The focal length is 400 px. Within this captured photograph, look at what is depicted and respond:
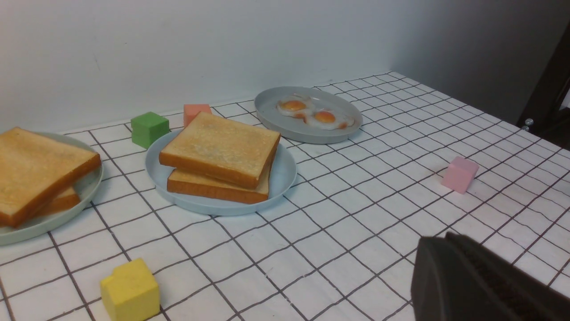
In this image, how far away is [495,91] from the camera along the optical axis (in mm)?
1539

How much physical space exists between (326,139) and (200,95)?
0.223 metres

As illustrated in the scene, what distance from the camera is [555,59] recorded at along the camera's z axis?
0.775 meters

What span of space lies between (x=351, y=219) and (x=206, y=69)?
347mm

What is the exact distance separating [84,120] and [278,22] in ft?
1.157

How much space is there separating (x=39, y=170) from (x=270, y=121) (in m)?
0.325

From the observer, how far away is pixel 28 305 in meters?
0.322

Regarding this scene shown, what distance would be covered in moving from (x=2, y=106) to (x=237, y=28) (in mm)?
345

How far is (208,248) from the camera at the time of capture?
0.405m

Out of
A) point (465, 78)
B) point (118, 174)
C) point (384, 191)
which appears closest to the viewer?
point (118, 174)

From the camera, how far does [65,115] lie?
54.5 cm

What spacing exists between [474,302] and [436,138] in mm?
675

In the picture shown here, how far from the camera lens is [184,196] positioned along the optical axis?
465 mm

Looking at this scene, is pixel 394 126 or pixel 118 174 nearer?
pixel 118 174

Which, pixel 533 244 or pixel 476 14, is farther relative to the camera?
pixel 476 14

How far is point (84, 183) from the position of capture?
1.449ft

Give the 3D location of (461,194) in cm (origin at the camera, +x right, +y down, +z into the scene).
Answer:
(24.4, 4.0, 56.7)

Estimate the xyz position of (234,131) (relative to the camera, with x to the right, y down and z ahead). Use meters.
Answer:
(-0.070, -0.045, 0.527)

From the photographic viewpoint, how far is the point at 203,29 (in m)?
0.611

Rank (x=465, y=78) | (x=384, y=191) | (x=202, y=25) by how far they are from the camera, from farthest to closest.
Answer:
1. (x=465, y=78)
2. (x=202, y=25)
3. (x=384, y=191)

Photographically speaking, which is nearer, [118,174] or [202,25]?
[118,174]

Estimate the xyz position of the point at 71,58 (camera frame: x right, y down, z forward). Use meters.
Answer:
(-0.274, -0.136, 0.514)

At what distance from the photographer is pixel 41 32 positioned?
477mm
